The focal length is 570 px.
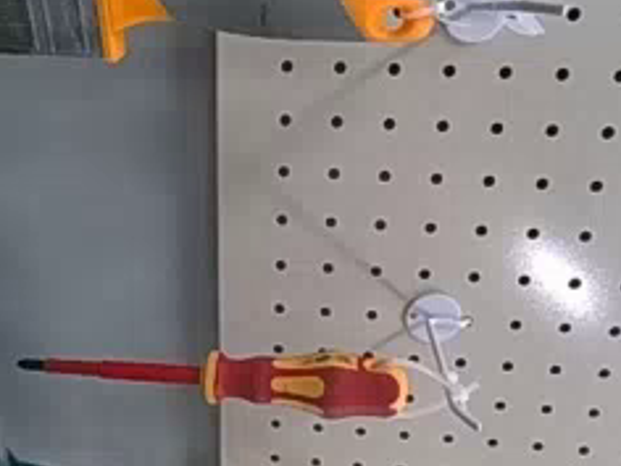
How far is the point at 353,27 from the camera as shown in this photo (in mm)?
239

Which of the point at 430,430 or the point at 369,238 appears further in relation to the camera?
the point at 430,430

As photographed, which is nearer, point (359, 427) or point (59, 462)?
point (359, 427)

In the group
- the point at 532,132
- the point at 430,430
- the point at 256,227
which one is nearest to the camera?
the point at 532,132

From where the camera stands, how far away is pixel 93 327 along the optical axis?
0.405 m

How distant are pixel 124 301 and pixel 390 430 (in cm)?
20.5

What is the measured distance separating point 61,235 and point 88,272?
0.031 metres

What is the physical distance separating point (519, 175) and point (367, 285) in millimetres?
106

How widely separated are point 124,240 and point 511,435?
11.36 inches

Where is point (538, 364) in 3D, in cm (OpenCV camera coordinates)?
(14.0, 8.2, 36.0)

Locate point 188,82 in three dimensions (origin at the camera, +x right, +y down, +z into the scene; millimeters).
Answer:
(-76, -92, 350)

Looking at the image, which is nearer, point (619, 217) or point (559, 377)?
point (619, 217)

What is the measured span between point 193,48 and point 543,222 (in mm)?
227

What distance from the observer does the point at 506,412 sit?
1.220 ft

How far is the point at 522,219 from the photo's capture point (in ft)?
1.095

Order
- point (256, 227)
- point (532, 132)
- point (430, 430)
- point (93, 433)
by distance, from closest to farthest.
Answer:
point (532, 132) < point (256, 227) < point (430, 430) < point (93, 433)

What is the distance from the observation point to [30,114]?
361 mm

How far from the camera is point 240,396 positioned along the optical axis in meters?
0.276

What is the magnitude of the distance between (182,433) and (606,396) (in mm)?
294

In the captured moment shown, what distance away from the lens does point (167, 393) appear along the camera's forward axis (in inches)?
16.45

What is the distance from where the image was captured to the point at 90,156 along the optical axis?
36.8 centimetres

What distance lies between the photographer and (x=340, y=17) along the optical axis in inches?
9.32

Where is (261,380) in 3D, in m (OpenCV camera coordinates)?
(-0.024, 0.071, 0.272)
